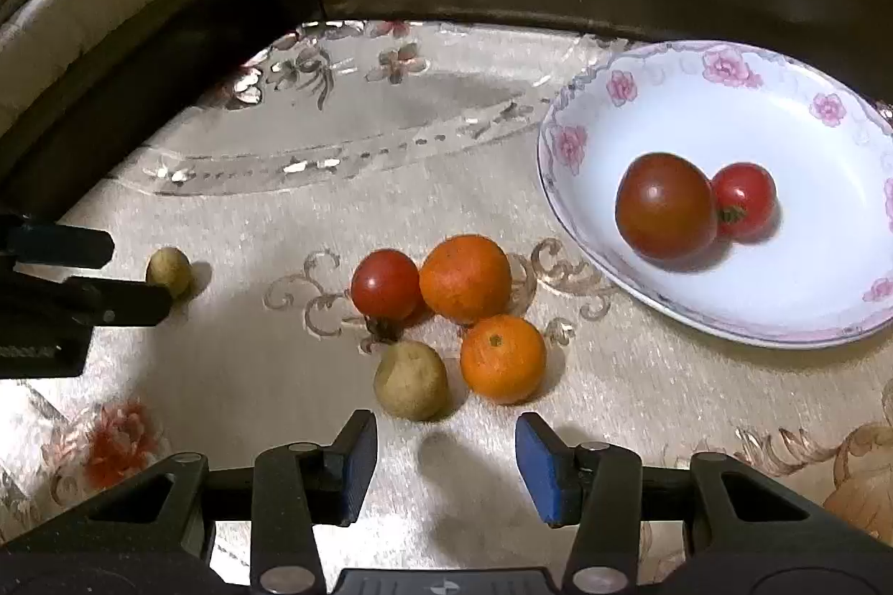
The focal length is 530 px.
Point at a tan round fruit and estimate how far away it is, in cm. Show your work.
Location: (412, 381)
Opposite edges: (399, 341), (422, 422)
Apparent size = √((422 - 399)² + (422 - 341)²) = 84 px
Real size ≈ 3.0 cm
Depth = focal length · real size / apparent size = 530 · 3.0 / 84 = 18.9 cm
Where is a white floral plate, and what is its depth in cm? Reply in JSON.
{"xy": [841, 292], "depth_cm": 16.9}
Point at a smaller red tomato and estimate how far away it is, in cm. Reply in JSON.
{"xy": [748, 200], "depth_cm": 18.3}
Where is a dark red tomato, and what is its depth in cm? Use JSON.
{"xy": [665, 205], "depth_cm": 17.6}
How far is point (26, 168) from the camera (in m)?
0.254
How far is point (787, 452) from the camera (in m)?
0.154
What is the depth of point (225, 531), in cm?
17.5
